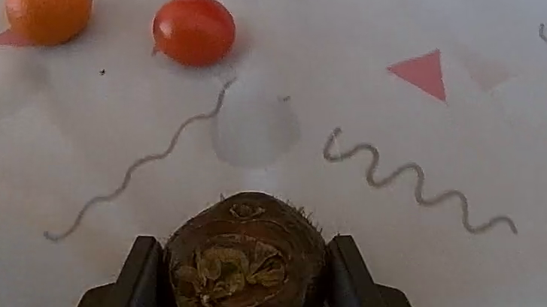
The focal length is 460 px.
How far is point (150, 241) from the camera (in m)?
0.11
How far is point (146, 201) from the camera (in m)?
0.14
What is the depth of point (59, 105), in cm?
16.7
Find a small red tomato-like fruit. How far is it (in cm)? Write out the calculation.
Location: (192, 25)
Edges: (157, 11), (230, 48)
Apparent size = sqrt((230 - 157)**2 + (48 - 11)**2) = 82 px
Real size ~ 3.1 cm
Distance from the camera = focal length * real size / apparent size = 460 * 3.1 / 82 = 17.4 cm
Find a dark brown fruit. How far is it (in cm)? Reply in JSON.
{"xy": [246, 266], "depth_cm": 10.0}
